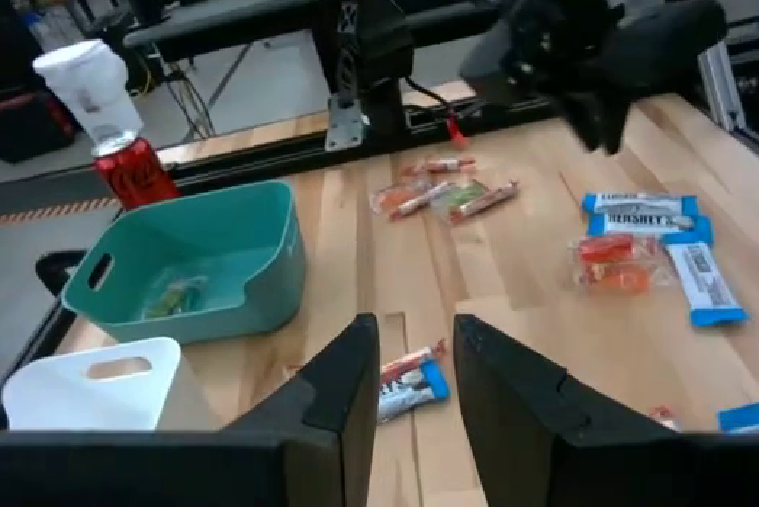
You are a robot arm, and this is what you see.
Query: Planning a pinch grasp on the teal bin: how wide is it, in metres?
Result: 0.213 m
